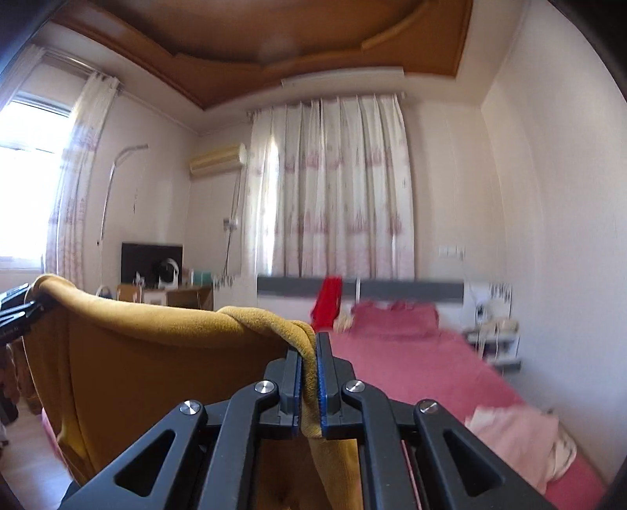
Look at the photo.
distance from camera to the spot at (304, 272) (feet):
7.2
distance from camera to the spot at (202, 184) (feet):
8.7
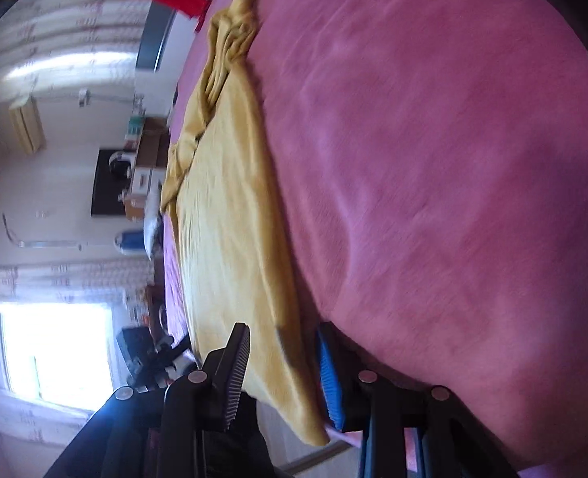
distance from camera to the spot at (122, 101) (feet):
5.3
distance from camera to the spot at (334, 136) (feet):
0.4
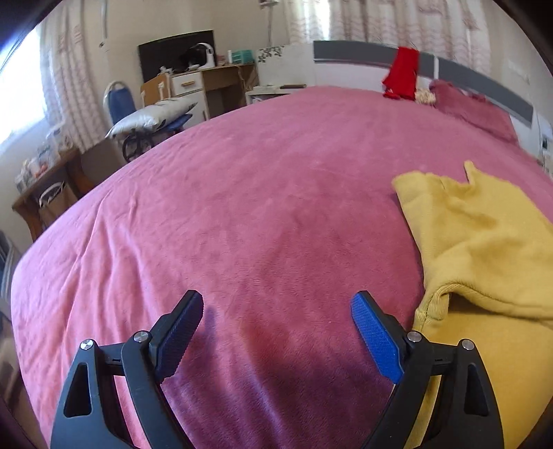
distance from camera to the spot at (126, 288) (feet):
0.6
distance from camera to the spot at (351, 343) (feet):
0.4
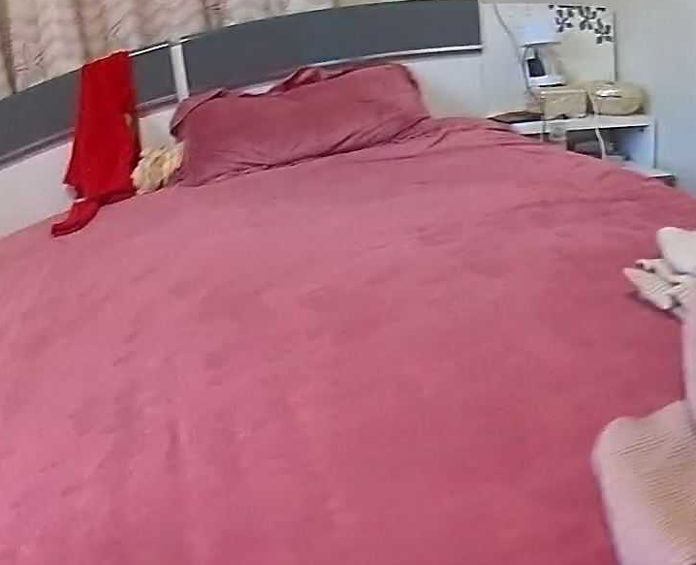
distance from camera to the spot at (77, 255) (feet):
3.7
distance from camera to the spot at (233, 87) (feet):
5.7
